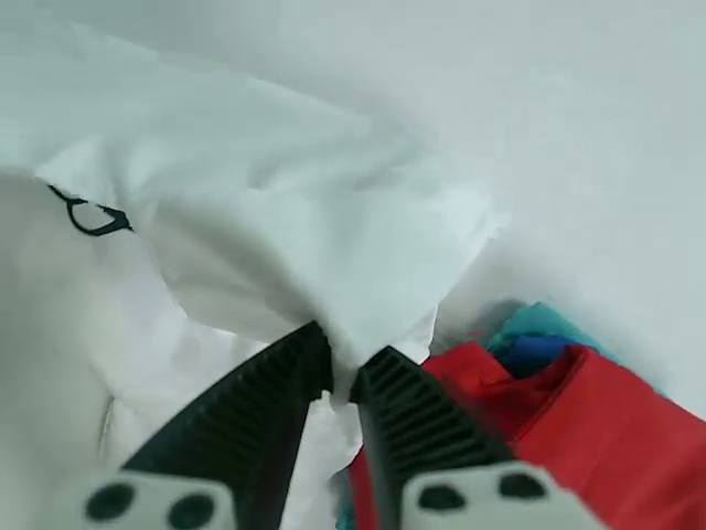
Prompt: Where along the depth axis is the folded red shirt at pixel 574,431, counting from the camera, in millimeters?
Response: 220 mm

Prompt: From the camera's point of view, which is nearer: the surface at 327,346 or the surface at 631,504?
Response: the surface at 327,346

Prompt: Say the depth of the surface at 536,230. [millimeters]
Response: 290 mm

Prompt: What's the straight distance from the surface at 327,346 over to the folded red shirt at pixel 574,431, in millimeters?
Response: 147 mm

Prompt: Please determine whether the surface at 329,42 is closer to the camera than the surface at 580,427. True or false?
Response: false

Prompt: What depth would a depth sensor at the camera report for the surface at 45,231, in millimeters?
Response: 249 mm

Prompt: Estimate the real-world distance between the surface at 631,504 and the surface at 571,420. [millimeters]
Response: 60 mm

Prompt: Work out how far the surface at 45,231 is from the surface at 536,230. [millimeters]
Response: 262 mm

